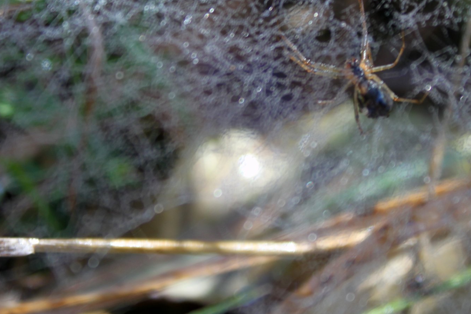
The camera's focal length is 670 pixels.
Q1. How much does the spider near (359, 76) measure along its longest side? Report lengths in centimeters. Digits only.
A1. 1.4

